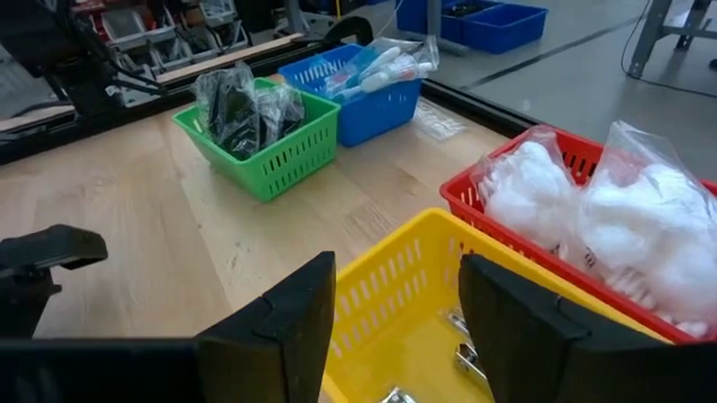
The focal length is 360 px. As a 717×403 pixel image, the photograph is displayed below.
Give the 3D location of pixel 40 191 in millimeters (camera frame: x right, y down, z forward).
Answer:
(-360, -13, 403)

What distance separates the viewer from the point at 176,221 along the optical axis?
1.099 feet

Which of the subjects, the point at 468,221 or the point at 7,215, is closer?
the point at 468,221

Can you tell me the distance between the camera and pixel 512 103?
2.133 m

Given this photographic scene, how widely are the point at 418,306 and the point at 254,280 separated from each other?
0.123 metres

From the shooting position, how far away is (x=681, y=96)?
195.6 centimetres

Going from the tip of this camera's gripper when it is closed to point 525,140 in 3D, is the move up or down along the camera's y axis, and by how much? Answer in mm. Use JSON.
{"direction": "up", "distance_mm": 62}

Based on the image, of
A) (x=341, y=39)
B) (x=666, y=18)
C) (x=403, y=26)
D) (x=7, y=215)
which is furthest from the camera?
(x=403, y=26)

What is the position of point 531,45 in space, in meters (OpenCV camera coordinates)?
(1.329, -1.226, 2.777)

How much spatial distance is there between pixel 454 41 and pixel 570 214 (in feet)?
10.210

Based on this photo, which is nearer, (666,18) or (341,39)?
(341,39)

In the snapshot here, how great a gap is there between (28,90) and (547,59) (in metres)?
3.287

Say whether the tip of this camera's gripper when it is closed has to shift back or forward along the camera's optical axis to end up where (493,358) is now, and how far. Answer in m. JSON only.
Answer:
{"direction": "back", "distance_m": 0.026}

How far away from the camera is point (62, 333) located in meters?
0.255

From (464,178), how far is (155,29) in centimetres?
206.7

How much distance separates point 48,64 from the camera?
43.8 centimetres

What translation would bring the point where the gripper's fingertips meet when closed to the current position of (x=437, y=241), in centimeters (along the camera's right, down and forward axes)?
(3.7, 0.5, 11.3)

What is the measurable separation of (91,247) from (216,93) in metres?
0.170

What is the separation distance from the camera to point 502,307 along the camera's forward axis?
7.8 centimetres

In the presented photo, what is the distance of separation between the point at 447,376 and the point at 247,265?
167mm

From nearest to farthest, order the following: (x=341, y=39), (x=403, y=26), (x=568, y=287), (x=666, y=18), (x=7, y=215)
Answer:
1. (x=568, y=287)
2. (x=7, y=215)
3. (x=341, y=39)
4. (x=666, y=18)
5. (x=403, y=26)

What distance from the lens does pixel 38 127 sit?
491 mm

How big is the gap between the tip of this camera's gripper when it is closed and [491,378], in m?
0.039

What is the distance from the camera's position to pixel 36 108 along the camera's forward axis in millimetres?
558

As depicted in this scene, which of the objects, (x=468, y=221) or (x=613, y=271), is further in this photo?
(x=468, y=221)

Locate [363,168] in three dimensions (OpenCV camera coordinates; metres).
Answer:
(0.003, -0.035, 0.360)

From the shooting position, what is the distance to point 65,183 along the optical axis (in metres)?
0.411
